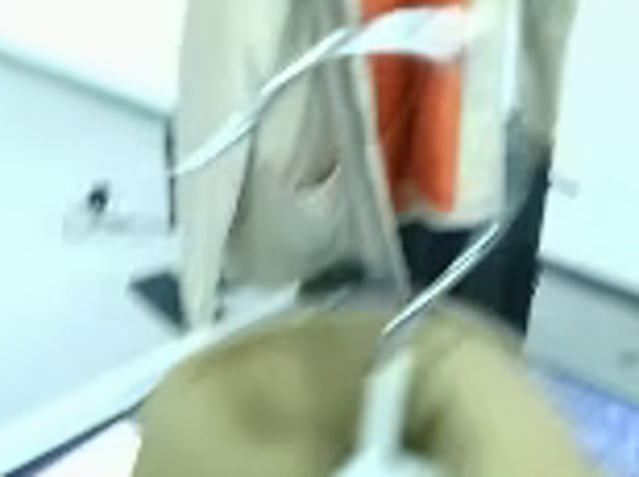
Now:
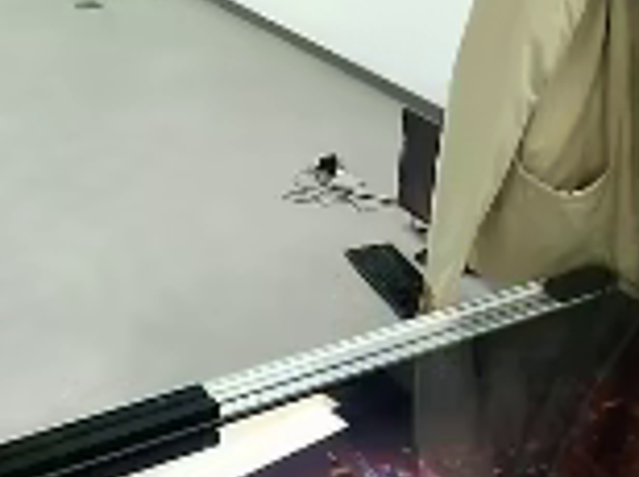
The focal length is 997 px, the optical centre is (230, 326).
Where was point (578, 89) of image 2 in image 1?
[296, 91]
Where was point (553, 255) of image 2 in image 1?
[303, 257]
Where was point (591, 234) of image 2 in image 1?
[334, 232]
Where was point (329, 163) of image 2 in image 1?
[100, 196]
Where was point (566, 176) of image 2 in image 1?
[301, 178]
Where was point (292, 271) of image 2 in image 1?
[74, 308]
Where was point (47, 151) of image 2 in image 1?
out of view
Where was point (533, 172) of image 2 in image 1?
[268, 177]
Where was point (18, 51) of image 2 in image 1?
out of view
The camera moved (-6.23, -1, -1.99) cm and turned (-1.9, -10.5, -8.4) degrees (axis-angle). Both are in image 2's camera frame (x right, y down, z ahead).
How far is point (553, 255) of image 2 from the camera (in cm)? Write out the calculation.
Match in image 1: (303, 257)
Lens distortion: small
Corrected for the turn = (303, 257) rotated by (1.9, 10.5, 8.4) degrees = (503, 247)
Parallax in x = 503 - 553 = -50 px
Pixels from centre = 503 - 230 = 273 px
Depth = (focal length × move right - pixels from centre × move ahead) / parallax = (997 × (-6.23) - 273 × (-1.99)) / (-50) = (-6211.31 - (-543.27)) / (-50) = -5668.04 / (-50) = 113.4 cm
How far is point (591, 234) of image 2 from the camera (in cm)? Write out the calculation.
Match in image 1: (334, 232)
Lens distortion: small
Corrected for the turn = (334, 232) rotated by (1.9, 10.5, 8.4) degrees = (540, 225)
Parallax in x = 540 - 591 = -51 px
Pixels from centre = 540 - 230 = 310 px
Depth = (focal length × move right - pixels from centre × move ahead) / parallax = (997 × (-6.23) - 310 × (-1.99)) / (-51) = (-6211.31 - (-616.9)) / (-51) = -5594.41 / (-51) = 109.7 cm
